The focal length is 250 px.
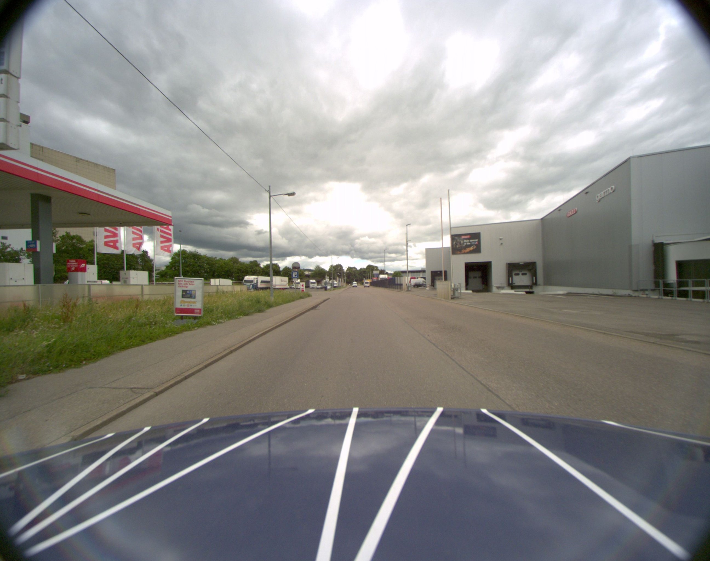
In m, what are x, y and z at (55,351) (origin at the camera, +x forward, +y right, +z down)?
(4.42, -5.33, 1.21)

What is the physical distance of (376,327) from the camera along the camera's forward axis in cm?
928

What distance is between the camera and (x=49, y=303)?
29.1 feet

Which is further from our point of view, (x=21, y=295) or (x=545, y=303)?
(x=545, y=303)

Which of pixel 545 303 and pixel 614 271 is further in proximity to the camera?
pixel 614 271

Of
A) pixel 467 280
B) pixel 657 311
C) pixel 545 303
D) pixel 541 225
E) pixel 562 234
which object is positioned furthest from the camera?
pixel 467 280

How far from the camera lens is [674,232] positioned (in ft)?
53.1

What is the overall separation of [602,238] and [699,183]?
5.50 meters

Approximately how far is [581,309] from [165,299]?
67.2 ft

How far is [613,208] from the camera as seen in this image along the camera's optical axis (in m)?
18.7

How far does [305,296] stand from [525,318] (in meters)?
17.8

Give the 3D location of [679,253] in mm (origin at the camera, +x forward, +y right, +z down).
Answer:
(15167, 19633, -1806)

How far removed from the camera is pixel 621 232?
1804 centimetres

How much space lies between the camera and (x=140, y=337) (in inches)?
247

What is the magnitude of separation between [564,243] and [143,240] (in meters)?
48.2

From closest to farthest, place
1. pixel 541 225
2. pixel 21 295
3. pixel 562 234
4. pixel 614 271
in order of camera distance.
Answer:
pixel 21 295 < pixel 614 271 < pixel 562 234 < pixel 541 225

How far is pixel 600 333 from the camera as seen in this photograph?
6.69 m

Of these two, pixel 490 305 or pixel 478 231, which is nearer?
pixel 490 305

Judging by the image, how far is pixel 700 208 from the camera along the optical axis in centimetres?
1575

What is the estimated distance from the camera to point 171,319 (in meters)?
8.47

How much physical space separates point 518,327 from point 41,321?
14344 millimetres

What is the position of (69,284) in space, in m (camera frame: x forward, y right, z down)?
(9.88, -11.35, 0.04)

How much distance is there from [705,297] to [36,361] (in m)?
23.9
